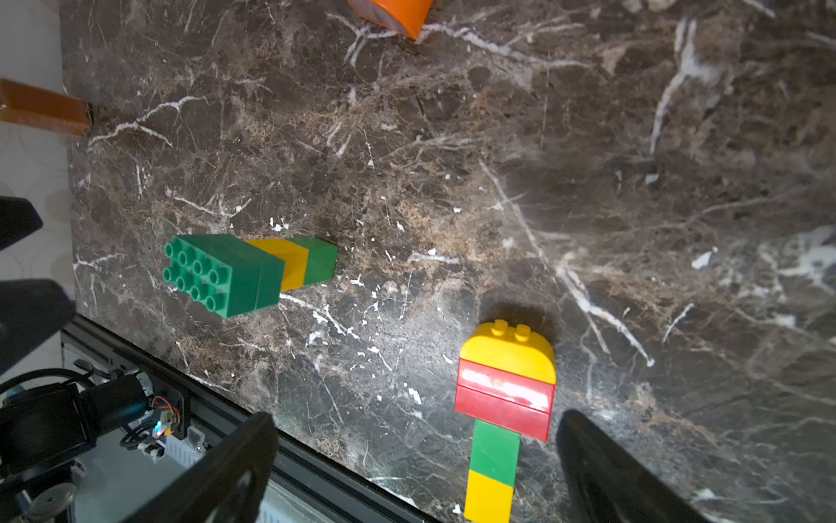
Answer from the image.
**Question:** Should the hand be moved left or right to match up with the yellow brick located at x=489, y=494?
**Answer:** The lateral correction needed for the yellow brick located at x=489, y=494 is to the right.

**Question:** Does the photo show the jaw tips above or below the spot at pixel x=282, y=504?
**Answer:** In the photo, the jaw tips are above the spot at pixel x=282, y=504.

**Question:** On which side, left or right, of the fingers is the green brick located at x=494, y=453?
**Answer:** Compared with the jaws, the green brick located at x=494, y=453 is off to the right.

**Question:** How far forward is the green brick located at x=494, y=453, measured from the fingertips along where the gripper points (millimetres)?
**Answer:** Depth-wise, along the approach, the green brick located at x=494, y=453 lies in front of the fingers by 67 millimetres.

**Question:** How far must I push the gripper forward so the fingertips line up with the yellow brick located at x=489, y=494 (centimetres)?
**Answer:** The gripper's remaining advance to be level with the yellow brick located at x=489, y=494 is 5.7 centimetres.

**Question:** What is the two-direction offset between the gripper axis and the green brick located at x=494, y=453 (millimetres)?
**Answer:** Aligning the claw with the green brick located at x=494, y=453 in the tool frame takes 54 millimetres to the right and 119 millimetres down.

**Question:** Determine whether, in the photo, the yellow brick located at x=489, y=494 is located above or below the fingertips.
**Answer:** The yellow brick located at x=489, y=494 appears below the fingertips in the photo.

